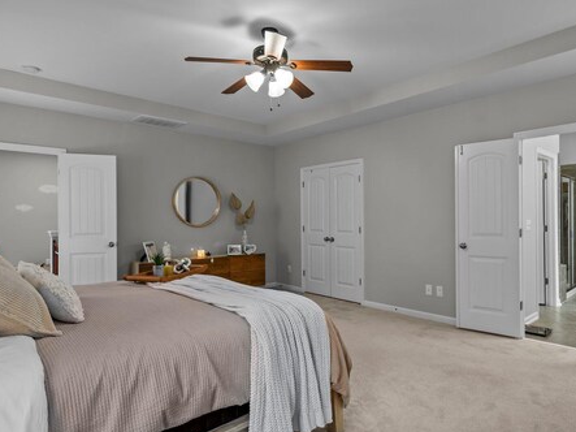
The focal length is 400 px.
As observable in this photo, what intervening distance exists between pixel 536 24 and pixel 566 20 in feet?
0.66

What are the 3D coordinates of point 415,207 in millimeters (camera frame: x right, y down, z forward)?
(1555, -101, 4733)

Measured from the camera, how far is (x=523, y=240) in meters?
4.04

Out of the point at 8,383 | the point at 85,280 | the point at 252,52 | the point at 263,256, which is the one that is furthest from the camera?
the point at 263,256

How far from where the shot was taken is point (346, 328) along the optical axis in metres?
4.26

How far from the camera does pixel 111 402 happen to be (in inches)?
58.9

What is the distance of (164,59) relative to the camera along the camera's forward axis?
3718 millimetres

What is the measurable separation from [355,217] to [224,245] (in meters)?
2.10

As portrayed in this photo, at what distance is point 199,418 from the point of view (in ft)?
6.41

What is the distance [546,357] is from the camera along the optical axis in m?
3.20

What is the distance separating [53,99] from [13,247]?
7.05 ft

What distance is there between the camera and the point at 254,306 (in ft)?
6.91

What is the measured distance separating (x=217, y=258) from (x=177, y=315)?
3674mm

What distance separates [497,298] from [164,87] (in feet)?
13.6

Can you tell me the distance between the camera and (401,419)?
7.59ft

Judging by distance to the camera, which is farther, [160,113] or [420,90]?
[160,113]

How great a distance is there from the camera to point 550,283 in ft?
16.7

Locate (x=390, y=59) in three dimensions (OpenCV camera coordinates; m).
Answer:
(0.95, -1.43, 3.62)

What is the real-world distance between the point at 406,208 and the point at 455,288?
3.71 ft

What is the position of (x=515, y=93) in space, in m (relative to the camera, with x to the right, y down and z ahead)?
(2.26, -1.22, 3.81)

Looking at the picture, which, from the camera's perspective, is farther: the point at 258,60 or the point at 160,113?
the point at 160,113

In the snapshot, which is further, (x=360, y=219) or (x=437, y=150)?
(x=360, y=219)

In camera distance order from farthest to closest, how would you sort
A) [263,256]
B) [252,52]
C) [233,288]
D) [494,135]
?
[263,256] → [494,135] → [252,52] → [233,288]
